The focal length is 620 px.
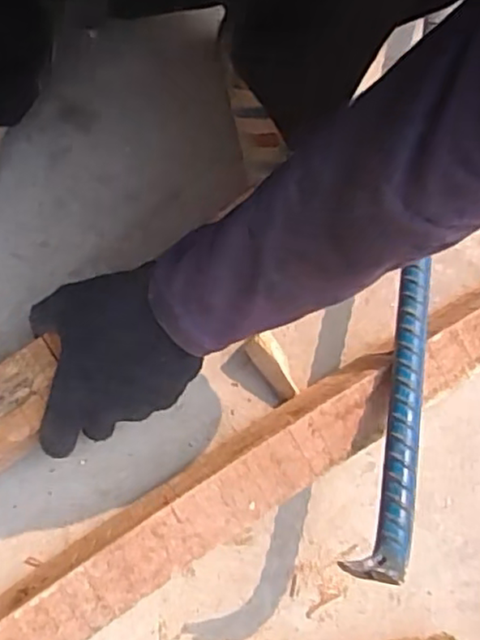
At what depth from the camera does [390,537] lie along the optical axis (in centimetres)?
37.1

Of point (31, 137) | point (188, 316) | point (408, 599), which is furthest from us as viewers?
point (31, 137)

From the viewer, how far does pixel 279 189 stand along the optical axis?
303 mm

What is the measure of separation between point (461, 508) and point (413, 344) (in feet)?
0.476

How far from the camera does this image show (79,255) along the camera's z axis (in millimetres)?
511

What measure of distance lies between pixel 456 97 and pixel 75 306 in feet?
0.806

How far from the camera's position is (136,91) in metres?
0.542

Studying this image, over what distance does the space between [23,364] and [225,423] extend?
0.530 ft

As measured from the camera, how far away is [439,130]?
0.250 m

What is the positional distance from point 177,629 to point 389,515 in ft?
0.572

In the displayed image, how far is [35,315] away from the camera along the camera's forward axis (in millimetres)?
415

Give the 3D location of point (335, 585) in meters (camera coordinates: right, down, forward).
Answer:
(0.065, 0.192, 0.453)

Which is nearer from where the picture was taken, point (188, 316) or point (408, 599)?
point (188, 316)

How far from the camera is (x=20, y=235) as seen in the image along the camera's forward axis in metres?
0.507

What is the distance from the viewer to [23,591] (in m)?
0.379

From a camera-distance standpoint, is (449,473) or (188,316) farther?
(449,473)

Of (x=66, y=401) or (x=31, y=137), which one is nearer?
(x=66, y=401)

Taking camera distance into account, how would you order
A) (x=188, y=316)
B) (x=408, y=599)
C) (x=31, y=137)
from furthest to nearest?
1. (x=31, y=137)
2. (x=408, y=599)
3. (x=188, y=316)

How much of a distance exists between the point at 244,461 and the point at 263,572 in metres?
0.102

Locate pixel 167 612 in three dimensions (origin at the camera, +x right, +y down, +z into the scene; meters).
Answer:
(-0.054, 0.209, 0.430)

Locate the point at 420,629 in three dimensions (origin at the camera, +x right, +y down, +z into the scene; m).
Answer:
(0.123, 0.220, 0.452)

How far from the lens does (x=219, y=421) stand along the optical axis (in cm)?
47.9

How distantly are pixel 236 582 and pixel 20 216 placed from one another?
34.1 cm
